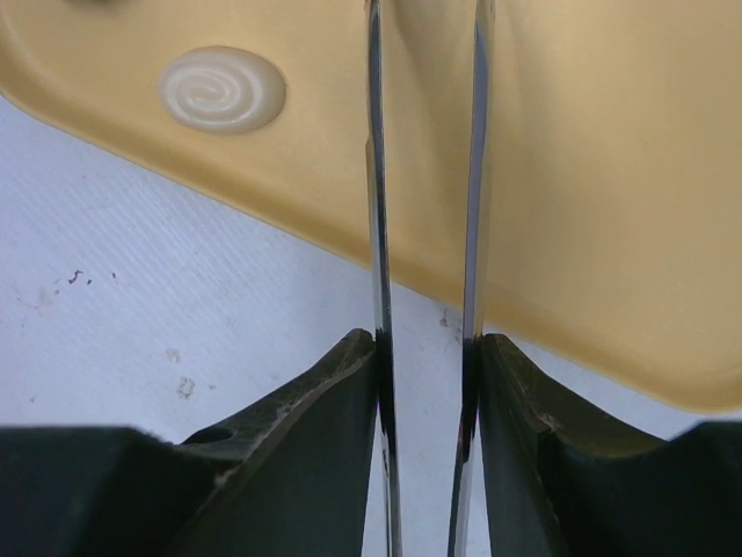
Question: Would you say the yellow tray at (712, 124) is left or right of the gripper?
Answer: right

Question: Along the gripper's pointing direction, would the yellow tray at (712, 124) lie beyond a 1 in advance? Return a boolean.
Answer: True

